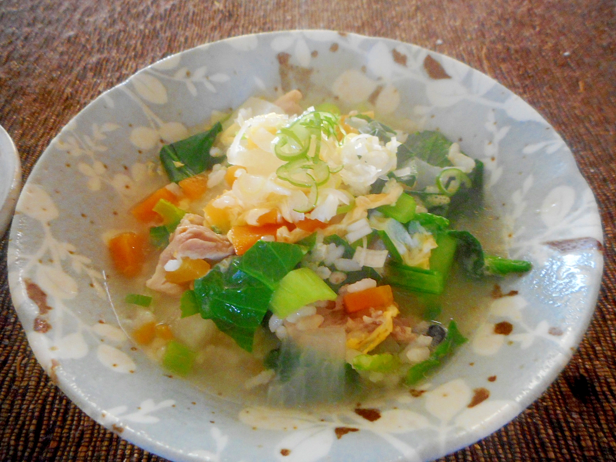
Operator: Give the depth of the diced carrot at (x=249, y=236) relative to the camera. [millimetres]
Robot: 180 millimetres.
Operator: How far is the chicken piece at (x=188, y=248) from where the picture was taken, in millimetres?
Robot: 181 millimetres.
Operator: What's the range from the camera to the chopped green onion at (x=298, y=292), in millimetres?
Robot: 167 millimetres.
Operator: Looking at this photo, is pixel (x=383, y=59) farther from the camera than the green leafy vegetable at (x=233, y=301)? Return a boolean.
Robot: True
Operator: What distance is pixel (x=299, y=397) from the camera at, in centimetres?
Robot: 16.5 centimetres.
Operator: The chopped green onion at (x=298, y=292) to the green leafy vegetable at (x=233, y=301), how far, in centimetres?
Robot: 2.3 centimetres.
